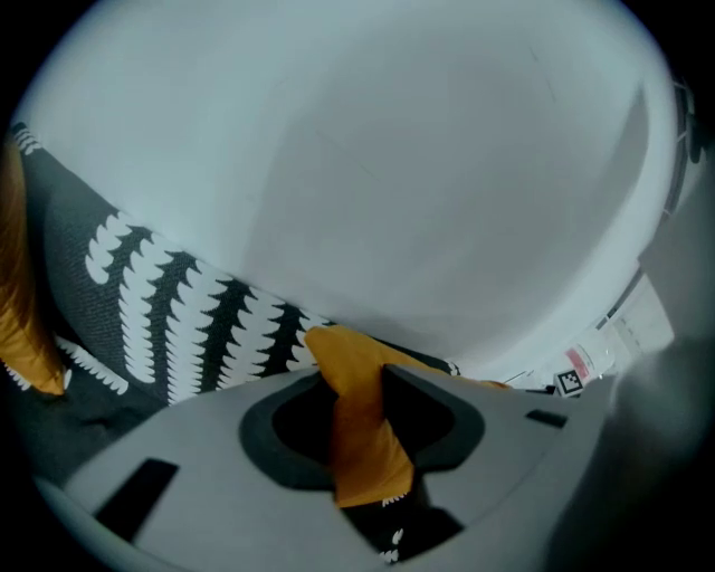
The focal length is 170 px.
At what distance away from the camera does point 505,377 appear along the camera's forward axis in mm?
796

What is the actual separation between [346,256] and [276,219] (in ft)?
0.238

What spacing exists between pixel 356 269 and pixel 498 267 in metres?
0.196

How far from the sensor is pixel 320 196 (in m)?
0.122

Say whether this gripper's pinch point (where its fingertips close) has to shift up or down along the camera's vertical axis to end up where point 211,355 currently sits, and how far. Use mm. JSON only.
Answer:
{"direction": "down", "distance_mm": 20}

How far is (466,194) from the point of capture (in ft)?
0.418

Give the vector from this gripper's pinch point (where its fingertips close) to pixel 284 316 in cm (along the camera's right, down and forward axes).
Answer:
(-9.2, -1.8, 7.0)

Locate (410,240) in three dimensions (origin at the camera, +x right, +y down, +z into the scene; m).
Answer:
(0.051, -0.044, 0.157)

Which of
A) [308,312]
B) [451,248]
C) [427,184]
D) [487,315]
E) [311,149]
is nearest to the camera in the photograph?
[311,149]

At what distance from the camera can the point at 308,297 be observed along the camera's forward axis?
19.5cm

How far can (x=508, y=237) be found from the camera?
16.0 cm

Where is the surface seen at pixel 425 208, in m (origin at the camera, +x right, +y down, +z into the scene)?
(0.059, -0.068, 0.136)

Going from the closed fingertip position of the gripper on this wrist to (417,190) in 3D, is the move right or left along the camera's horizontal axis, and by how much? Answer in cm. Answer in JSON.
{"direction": "right", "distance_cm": 4.1}

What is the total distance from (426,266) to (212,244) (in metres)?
0.226

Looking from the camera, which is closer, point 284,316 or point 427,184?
point 427,184

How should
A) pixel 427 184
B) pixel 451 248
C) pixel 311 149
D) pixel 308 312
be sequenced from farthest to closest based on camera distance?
1. pixel 308 312
2. pixel 451 248
3. pixel 427 184
4. pixel 311 149

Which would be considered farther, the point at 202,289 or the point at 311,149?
the point at 202,289

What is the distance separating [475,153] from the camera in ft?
0.335

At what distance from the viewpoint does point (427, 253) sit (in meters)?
0.169

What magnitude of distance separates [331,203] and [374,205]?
36mm

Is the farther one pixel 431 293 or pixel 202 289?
pixel 431 293

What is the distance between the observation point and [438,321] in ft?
0.859

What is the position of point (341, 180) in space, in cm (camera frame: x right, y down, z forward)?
(-1.3, -8.0, 11.6)

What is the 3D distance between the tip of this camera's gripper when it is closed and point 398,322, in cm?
14.8

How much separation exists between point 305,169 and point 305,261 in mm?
85

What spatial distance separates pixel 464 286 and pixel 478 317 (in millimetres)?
117

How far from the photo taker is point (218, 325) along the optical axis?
13.5 centimetres
